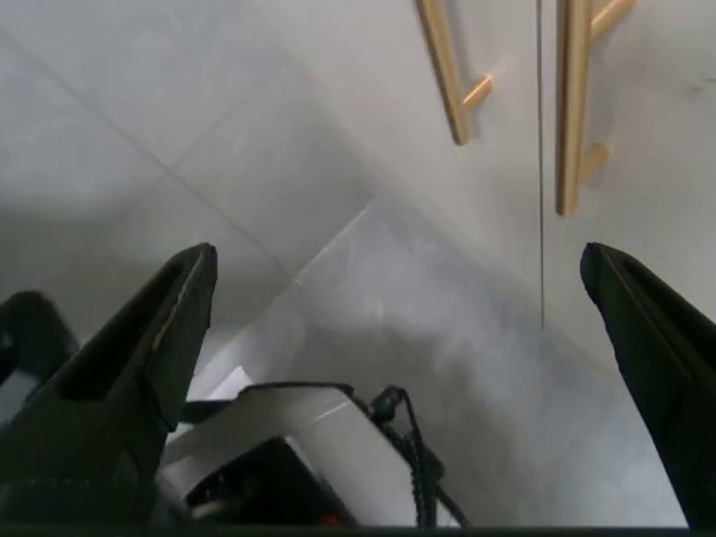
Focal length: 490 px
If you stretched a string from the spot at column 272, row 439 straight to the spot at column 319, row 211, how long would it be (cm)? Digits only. 40.8
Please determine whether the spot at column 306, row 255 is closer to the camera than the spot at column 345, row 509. No
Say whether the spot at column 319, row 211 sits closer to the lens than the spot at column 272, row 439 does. No
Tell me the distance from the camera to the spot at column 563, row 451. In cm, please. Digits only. 72.8
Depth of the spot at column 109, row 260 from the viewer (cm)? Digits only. 71.4
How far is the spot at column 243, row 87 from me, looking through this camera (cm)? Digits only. 65.2
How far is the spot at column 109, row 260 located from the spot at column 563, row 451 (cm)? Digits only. 73.5
